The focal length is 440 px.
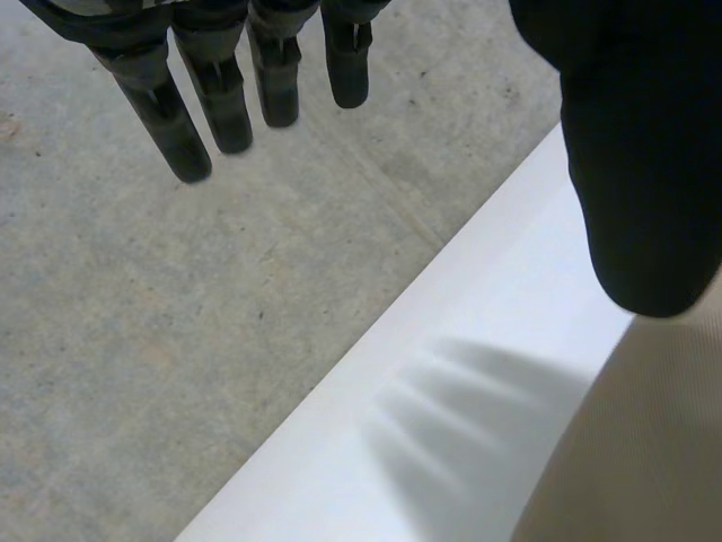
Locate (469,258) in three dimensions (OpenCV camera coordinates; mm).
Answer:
(105, -16, 434)

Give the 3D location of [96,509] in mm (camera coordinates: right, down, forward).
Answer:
(-271, 240, 448)

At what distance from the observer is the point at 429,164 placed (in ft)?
1.784

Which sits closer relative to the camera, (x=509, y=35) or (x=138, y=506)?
(x=138, y=506)

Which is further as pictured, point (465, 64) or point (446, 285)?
point (465, 64)

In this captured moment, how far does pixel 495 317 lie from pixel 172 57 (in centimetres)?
43.1

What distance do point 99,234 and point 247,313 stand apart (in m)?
0.171

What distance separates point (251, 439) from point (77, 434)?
0.567 feet

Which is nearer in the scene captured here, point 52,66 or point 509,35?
point 52,66

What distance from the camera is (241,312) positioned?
0.487 m

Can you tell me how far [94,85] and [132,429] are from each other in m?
0.361

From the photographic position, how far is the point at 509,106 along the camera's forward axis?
22.53 inches

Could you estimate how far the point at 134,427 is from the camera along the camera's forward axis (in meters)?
0.458

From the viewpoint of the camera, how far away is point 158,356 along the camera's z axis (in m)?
0.465

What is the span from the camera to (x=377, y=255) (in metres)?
0.525

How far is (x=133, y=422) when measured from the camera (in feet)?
1.503

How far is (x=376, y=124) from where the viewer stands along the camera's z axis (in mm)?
529
